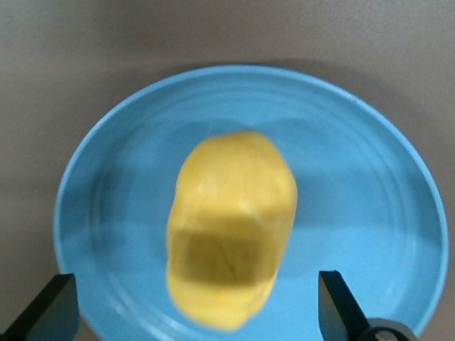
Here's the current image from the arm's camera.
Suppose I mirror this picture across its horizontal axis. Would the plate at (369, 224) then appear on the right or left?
right
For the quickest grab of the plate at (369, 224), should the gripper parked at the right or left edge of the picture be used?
right
